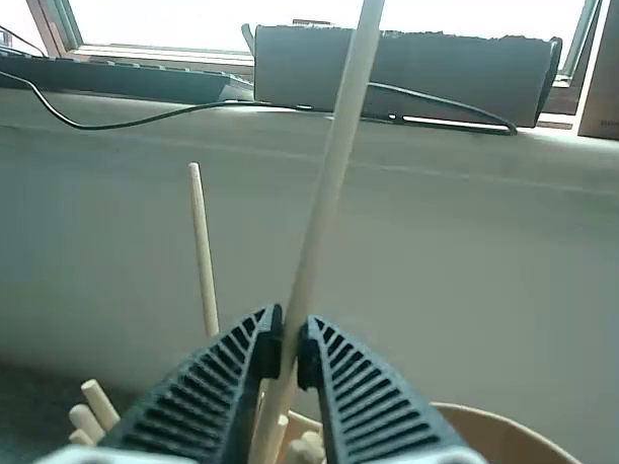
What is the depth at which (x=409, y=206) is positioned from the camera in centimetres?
31.9

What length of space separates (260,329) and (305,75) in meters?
0.223

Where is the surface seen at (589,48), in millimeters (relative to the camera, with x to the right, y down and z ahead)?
(351, -231, 568)

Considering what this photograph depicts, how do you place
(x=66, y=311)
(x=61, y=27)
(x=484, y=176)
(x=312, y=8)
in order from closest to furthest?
(x=484, y=176)
(x=66, y=311)
(x=312, y=8)
(x=61, y=27)

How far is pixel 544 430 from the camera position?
34.4cm

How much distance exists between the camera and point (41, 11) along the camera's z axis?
28.92 inches

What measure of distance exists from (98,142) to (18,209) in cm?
11.4

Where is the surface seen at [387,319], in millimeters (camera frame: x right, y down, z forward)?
(60, 68, 351)

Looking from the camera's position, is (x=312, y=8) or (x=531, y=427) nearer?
(x=531, y=427)

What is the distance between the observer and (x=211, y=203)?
361mm

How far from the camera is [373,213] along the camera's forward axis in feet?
1.077

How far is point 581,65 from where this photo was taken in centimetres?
58.2

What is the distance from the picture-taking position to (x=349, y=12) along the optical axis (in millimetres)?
654

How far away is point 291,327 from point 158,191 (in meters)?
0.279

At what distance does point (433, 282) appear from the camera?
13.11 inches

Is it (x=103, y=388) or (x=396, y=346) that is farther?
(x=103, y=388)

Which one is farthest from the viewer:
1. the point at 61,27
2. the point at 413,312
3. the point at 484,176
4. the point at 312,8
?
the point at 61,27

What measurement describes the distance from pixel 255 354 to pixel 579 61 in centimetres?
64.2

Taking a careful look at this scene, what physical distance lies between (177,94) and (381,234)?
17.9cm

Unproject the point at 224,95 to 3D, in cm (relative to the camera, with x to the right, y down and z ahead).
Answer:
(-6.2, -9.9, 33.4)

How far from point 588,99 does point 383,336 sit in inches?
9.01

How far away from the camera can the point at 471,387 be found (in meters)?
0.349

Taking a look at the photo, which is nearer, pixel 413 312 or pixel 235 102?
pixel 235 102
